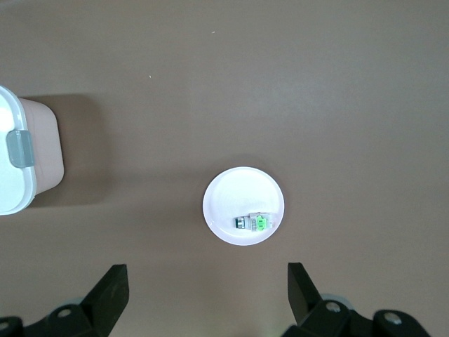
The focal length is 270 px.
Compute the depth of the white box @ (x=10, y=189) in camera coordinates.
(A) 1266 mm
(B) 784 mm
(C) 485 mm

C

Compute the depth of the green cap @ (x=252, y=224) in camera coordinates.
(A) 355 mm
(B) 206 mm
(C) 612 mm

C

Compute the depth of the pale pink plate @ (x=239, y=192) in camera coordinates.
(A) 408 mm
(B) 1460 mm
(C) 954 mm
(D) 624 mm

D

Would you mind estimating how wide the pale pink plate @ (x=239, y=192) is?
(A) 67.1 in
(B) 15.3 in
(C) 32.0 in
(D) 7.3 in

D

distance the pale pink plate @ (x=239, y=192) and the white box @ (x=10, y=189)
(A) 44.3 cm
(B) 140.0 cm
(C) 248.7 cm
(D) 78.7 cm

A

